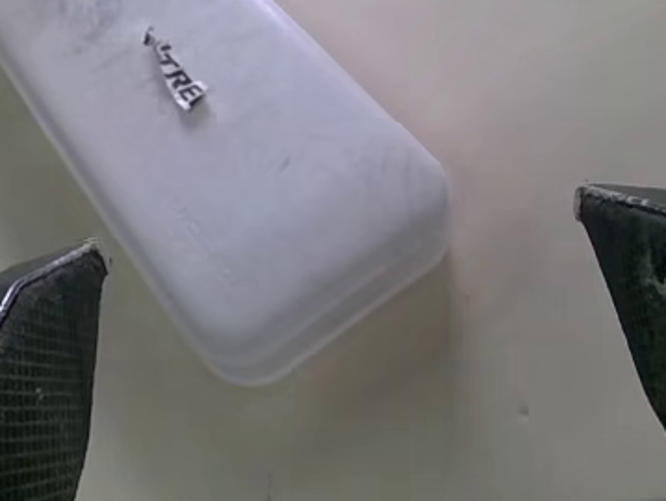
At what distance from the camera does point (76, 101) appear?
A: 8.4 inches
B: 3.8 inches
C: 12.4 inches
D: 5.7 inches
A: 8.4 inches
Report the depth value at point (121, 218).
A: 4.2 inches
B: 7.7 inches
B: 7.7 inches
What distance separates point (433, 167) from the camera?
A: 7.7 inches
B: 3.9 inches
A: 7.7 inches
